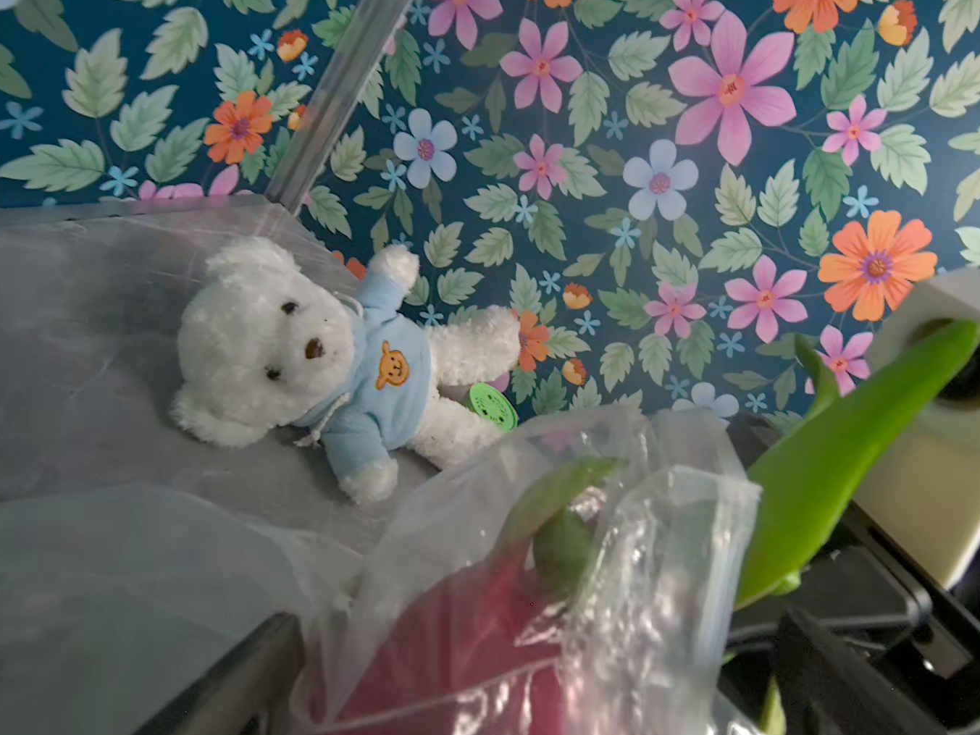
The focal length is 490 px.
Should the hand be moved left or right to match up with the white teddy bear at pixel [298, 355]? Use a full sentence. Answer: In this image, the white teddy bear sits on the gripper's left.
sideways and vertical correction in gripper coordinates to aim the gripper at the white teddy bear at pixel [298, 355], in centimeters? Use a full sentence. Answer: The sideways and vertical offset from the gripper's axis to the white teddy bear at pixel [298, 355] is 18.0cm to the left and 6.8cm down.
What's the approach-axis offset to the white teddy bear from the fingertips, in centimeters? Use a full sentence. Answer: To be level with the white teddy bear, the gripper must still advance 25.3cm.
